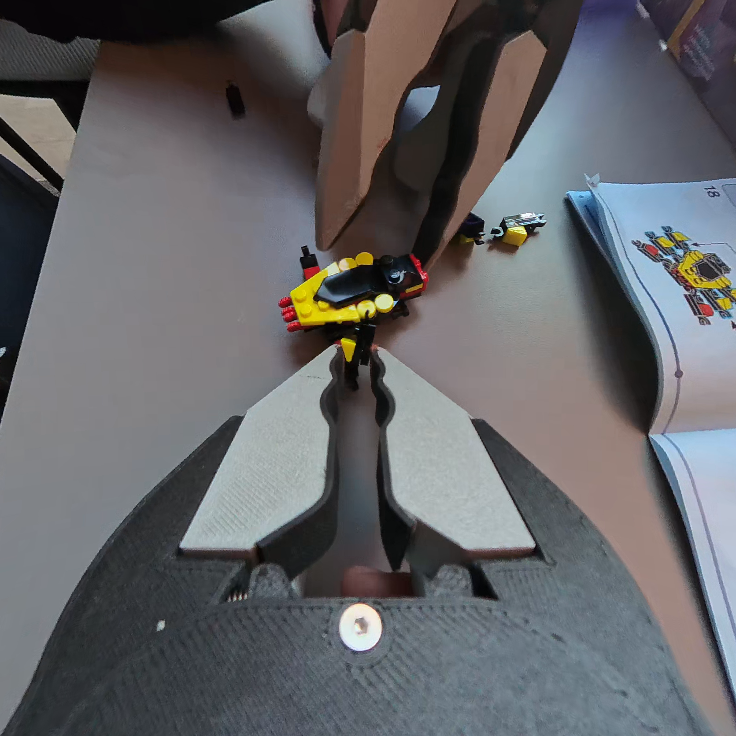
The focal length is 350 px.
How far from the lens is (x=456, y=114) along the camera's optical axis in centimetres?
15.4

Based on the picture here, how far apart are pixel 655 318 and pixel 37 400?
10.69 inches

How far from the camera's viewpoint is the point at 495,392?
0.159 meters

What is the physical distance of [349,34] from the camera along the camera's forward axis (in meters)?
0.112

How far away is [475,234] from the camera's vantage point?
174 millimetres

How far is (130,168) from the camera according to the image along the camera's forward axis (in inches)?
8.10

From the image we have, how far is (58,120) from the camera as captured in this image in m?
1.225

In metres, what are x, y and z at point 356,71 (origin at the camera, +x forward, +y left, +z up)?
(0.115, 0.004, 0.092)

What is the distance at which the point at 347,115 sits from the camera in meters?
0.120

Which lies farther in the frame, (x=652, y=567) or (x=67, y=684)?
(x=652, y=567)

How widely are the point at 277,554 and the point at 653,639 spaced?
60 millimetres

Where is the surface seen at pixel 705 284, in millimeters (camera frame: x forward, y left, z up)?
(159, -145, 36)

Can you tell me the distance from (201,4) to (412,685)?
1.120 feet

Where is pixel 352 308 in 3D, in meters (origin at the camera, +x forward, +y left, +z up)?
(0.149, 0.007, 0.024)

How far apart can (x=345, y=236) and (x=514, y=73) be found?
3.68 inches

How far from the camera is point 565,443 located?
0.495ft

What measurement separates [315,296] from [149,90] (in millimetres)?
201

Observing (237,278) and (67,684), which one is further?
(237,278)

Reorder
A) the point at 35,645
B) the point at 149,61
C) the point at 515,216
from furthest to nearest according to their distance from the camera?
the point at 149,61, the point at 515,216, the point at 35,645

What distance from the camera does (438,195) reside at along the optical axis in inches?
6.33

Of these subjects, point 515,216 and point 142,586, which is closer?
point 142,586

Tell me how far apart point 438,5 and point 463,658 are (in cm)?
16.9

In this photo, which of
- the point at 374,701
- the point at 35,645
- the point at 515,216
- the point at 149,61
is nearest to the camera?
the point at 374,701
